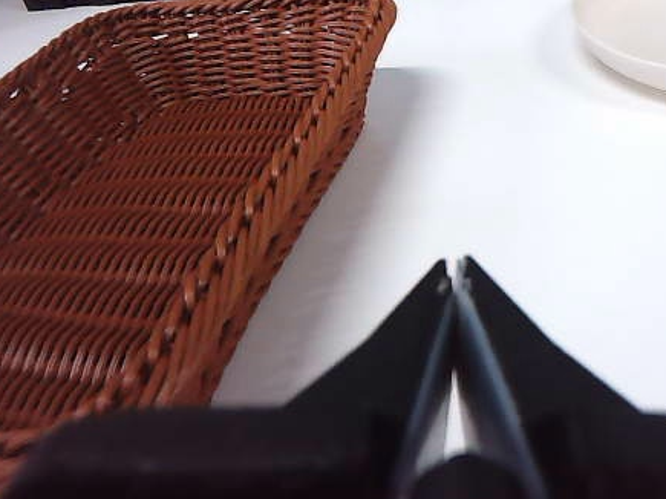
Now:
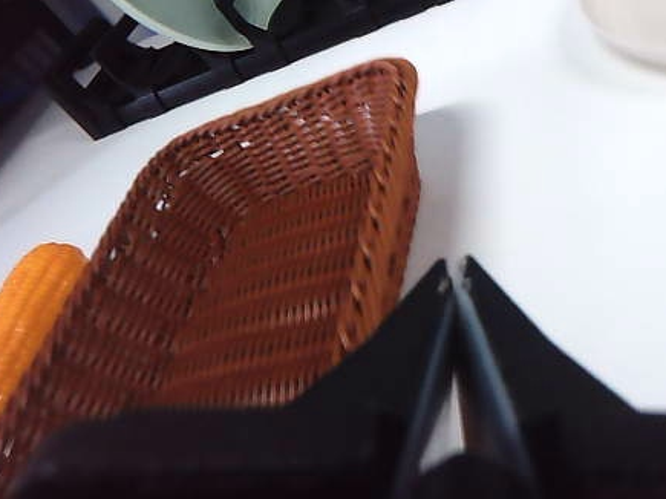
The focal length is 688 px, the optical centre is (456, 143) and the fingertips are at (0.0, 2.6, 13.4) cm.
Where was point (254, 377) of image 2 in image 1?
[127, 253]
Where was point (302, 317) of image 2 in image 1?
[190, 210]
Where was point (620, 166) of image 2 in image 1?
[574, 158]
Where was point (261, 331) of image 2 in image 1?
[144, 213]
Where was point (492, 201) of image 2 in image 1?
[432, 158]
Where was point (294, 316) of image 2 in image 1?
[183, 207]
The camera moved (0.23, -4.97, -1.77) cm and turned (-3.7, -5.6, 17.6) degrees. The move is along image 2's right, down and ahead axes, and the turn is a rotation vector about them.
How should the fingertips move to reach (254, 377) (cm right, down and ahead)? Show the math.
Same point in image 1: (127, 253)
Lens distortion: small
Corrected for the turn = (127, 253) rotated by (3.7, 5.6, -17.6) degrees = (247, 285)
Disparity in y = 285 - 377 = -92 px
Pixels from centre = 285 - 143 = 142 px
Depth = (focal length × move down - pixels from centre × move ahead) / disparity = (688 × (-4.97) - 142 × (-1.77)) / (-92) = (-3419.36 - (-251.34)) / (-92) = -3168.02 / (-92) = 34.4 cm
Right of the camera = (x - centre x) × depth / focal length = (254 - 456) × 34.4 / 688 = -10.1 cm
Down from the camera = (y - centre y) × depth / focal length = (377 - 143) × 34.4 / 688 = 11.7 cm
From the fingertips = (right, down, depth) - fingertips = (-10.1, 11.7, 34.4) - (0.0, 2.6, 13.4) = (-10.1, 9.1, 21.0) cm
Between the fingers? no
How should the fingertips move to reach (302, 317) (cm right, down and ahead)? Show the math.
Same point in image 1: (190, 210)
Lens distortion: small
Corrected for the turn = (190, 210) rotated by (3.7, 5.6, -17.6) degrees = (290, 229)
Disparity in y = 229 - 317 = -88 px
Pixels from centre = 229 - 143 = 86 px
Depth = (focal length × move down - pixels from centre × move ahead) / disparity = (688 × (-4.97) - 86 × (-1.77)) / (-88) = (-3419.36 - (-152.22)) / (-88) = -3267.14 / (-88) = 37.1 cm
Right of the camera = (x - centre x) × depth / focal length = (302 - 456) × 37.1 / 688 = -8.3 cm
Down from the camera = (y - centre y) × depth / focal length = (317 - 143) × 37.1 / 688 = 9.4 cm
From the fingertips = (right, down, depth) - fingertips = (-8.3, 9.4, 37.1) - (0.0, 2.6, 13.4) = (-8.3, 6.8, 23.7) cm
Between the fingers? no
